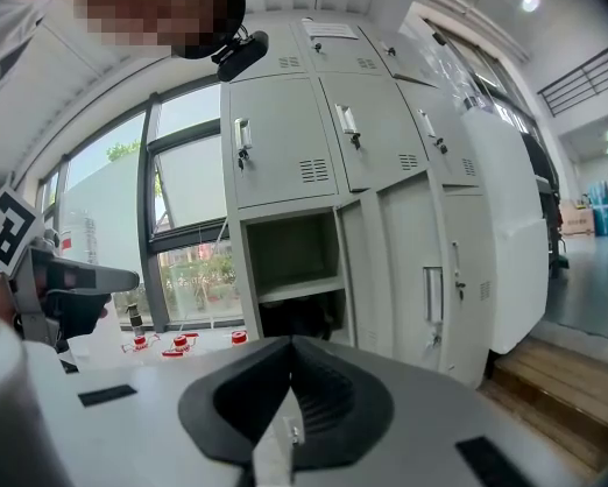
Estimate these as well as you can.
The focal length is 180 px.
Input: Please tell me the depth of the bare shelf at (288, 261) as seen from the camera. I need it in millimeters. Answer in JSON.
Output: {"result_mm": 815}
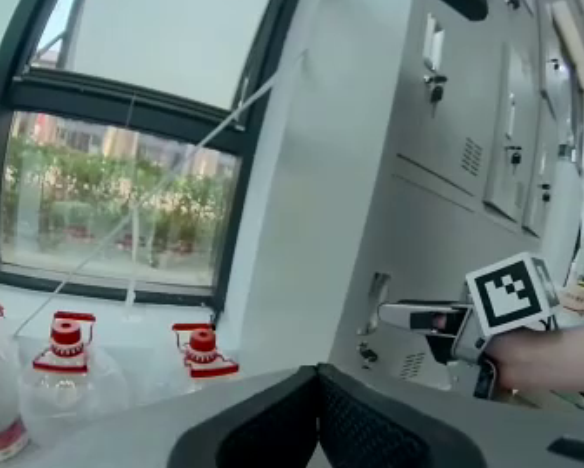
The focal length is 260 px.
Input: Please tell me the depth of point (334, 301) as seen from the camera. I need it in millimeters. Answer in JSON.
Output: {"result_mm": 385}
